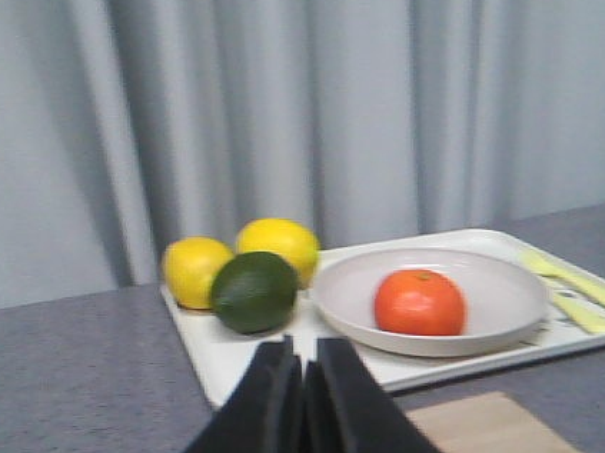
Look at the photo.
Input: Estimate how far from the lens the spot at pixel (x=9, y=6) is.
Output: 23.5in
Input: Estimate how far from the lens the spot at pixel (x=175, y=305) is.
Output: 24.9in
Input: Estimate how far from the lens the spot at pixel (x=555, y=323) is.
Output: 22.9in
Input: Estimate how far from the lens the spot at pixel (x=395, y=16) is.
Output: 29.1in
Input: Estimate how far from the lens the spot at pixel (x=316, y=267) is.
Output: 26.2in
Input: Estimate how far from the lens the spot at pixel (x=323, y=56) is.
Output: 29.7in
